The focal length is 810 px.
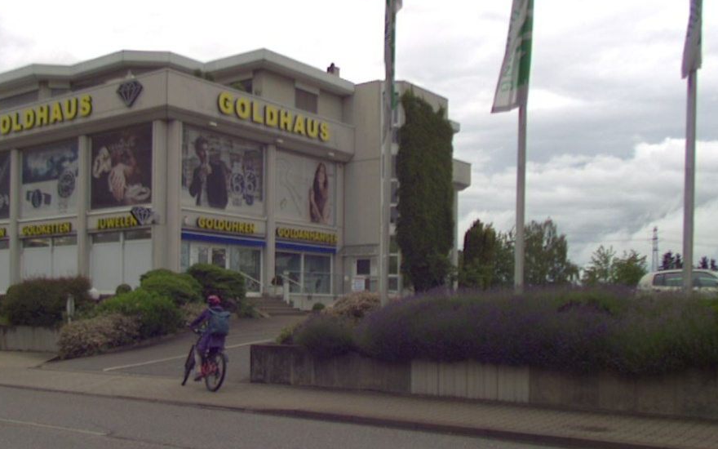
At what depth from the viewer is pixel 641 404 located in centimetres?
1137

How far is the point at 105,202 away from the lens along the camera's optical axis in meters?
34.7

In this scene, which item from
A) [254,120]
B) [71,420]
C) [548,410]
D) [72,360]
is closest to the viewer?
[71,420]

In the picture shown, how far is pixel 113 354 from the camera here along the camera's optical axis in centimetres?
2180

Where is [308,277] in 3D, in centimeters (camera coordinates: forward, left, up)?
(4151, 264, -262)

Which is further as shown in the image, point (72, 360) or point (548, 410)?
point (72, 360)

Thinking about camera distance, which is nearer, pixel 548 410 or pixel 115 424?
pixel 115 424

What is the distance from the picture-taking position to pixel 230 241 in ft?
116

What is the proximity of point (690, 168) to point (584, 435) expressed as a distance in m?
4.60

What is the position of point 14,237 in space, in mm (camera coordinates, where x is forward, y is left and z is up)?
(37721, 16656, -583)

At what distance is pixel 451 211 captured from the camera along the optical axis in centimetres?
4549

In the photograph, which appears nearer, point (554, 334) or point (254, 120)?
point (554, 334)

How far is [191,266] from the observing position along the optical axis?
110 feet

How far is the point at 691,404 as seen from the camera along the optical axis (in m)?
11.0

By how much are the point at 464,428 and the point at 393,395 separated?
3096 millimetres

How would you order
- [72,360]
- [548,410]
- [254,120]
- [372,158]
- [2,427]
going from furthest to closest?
[372,158] > [254,120] > [72,360] > [548,410] > [2,427]

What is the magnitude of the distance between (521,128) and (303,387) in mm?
5636

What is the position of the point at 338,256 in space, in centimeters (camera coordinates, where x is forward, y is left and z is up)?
(4241, 113, -164)

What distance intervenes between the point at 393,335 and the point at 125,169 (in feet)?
77.6

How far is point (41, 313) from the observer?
27.3 m

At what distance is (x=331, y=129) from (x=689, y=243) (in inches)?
1188

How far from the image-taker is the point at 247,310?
2942cm

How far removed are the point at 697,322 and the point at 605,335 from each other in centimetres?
112
